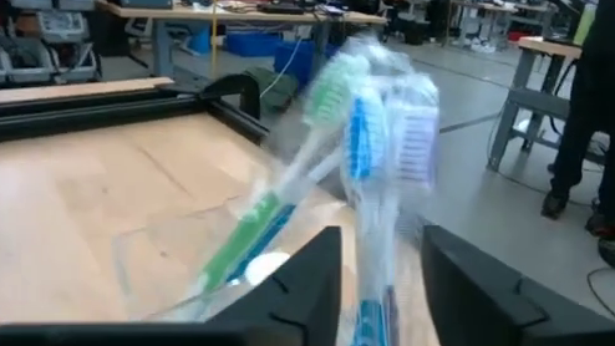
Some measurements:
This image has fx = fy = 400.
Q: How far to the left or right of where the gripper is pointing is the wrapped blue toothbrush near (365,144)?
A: left: 0.3 centimetres
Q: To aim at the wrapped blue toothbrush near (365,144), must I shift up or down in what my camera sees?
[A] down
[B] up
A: B
